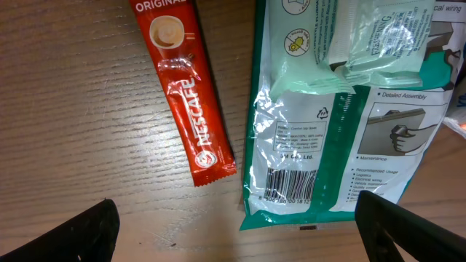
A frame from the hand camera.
The approach depth from the fingertips to the barcode is about seven centimetres.
Horizontally, the green-and-white package is offset from the gripper to the right.
The z-distance from the camera to the green-and-white package is sixteen centimetres.
To bring the tool in line with the barcode, nudge it right.
